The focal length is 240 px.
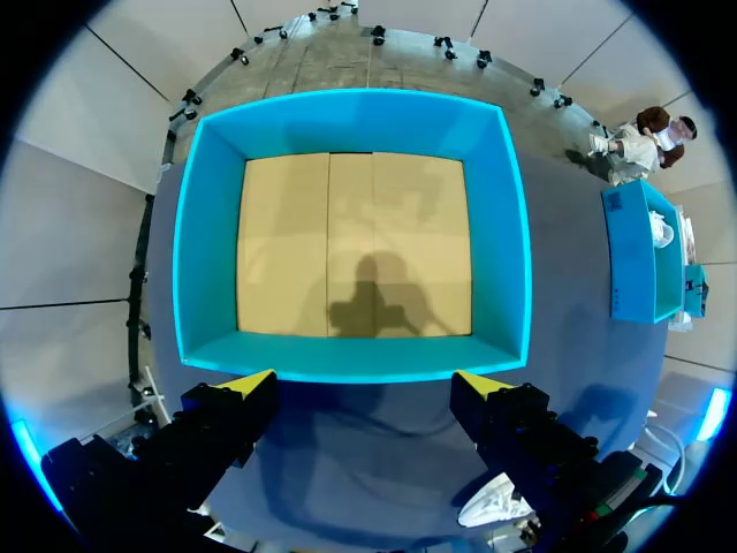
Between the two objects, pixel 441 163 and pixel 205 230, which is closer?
pixel 205 230

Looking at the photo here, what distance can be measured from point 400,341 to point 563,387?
0.39 metres

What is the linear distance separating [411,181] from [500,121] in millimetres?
164

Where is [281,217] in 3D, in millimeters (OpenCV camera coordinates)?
(-126, -97, 339)

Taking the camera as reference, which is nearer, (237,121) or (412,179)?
(237,121)

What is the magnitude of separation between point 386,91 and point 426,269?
24.1 cm

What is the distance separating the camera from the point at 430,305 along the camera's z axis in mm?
340

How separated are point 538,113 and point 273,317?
206.8cm

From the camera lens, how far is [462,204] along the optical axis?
13.42 inches

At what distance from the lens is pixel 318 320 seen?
1.112ft

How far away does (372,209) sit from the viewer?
34.0cm

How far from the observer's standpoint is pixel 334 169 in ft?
1.11

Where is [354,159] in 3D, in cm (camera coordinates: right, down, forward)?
(-1.9, -18.7, 33.8)

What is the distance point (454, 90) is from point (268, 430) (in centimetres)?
185.0

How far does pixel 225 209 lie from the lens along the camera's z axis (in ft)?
0.98

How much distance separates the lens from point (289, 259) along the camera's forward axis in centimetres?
33.9

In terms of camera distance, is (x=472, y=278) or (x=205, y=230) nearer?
(x=205, y=230)

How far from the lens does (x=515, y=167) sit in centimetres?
20.6

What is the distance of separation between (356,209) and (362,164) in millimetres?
74

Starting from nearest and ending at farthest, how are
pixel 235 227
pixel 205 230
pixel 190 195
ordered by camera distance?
pixel 190 195 < pixel 205 230 < pixel 235 227

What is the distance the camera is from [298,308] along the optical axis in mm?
339

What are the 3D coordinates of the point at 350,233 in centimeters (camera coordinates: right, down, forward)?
(-2.2, -6.9, 34.0)

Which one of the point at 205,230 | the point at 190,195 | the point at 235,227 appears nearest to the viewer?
the point at 190,195
